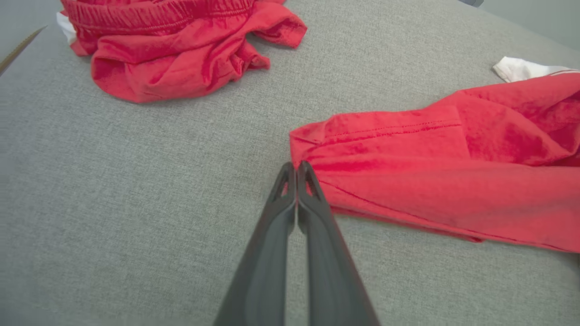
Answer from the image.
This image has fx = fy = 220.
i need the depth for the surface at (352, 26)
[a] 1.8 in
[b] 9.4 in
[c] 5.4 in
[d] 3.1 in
b
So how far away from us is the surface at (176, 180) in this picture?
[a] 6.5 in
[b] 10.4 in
a
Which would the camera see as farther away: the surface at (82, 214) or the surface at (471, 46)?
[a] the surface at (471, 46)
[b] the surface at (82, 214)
a
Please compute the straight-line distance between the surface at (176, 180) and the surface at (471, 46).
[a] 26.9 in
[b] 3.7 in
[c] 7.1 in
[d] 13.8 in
d
